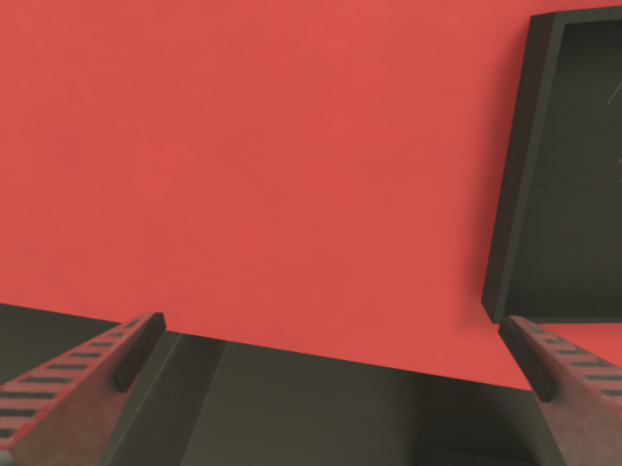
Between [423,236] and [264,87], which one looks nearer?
[264,87]

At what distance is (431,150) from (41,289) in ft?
0.97

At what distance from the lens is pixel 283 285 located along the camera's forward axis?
0.823 feet

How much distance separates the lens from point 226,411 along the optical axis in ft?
4.49

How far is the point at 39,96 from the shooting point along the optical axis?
20.3 cm

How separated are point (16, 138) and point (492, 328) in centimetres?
33.7

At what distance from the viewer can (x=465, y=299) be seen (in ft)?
0.80

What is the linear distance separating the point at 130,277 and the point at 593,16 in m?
0.30

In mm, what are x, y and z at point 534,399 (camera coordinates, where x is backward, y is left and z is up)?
(-1211, -765, -569)

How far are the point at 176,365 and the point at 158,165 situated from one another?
44.7 centimetres

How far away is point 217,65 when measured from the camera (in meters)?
0.19

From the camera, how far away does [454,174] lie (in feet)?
0.67

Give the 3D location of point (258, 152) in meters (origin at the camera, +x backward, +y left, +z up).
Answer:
(-0.208, 0.031, 0.047)

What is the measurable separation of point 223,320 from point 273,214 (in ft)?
0.33

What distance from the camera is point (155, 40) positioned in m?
0.18

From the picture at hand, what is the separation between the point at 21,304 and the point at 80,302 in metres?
0.05

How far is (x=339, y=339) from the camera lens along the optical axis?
0.887 ft

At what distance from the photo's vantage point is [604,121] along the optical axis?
183mm

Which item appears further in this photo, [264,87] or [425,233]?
[425,233]

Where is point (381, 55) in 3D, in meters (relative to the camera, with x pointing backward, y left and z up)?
(-0.180, -0.036, 0.091)
